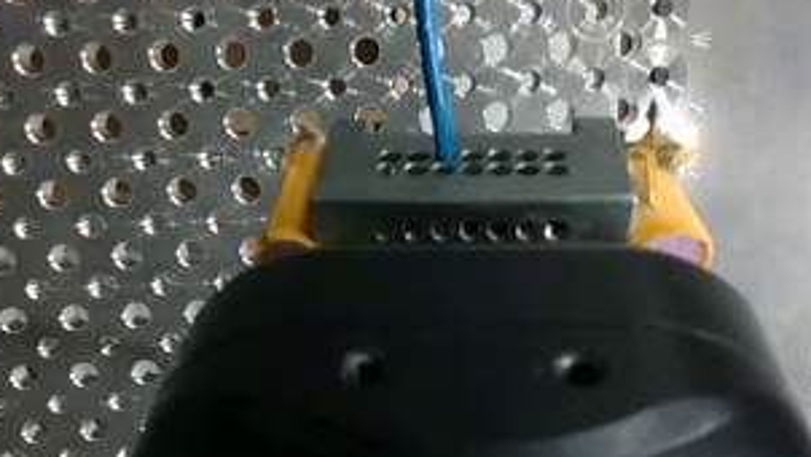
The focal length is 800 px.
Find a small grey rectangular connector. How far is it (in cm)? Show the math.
Pixel: (533, 189)
Endpoints: (317, 183), (629, 179)
Span in pixels = √((629 - 317)² + (183 - 179)²) = 312 px
Real span ≈ 4.7 cm
Distance from the camera = focal length · real span / span in pixels = 800 · 4.7 / 312 = 12.1 cm
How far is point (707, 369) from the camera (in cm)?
7.8
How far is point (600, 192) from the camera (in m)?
0.118
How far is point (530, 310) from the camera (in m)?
0.084
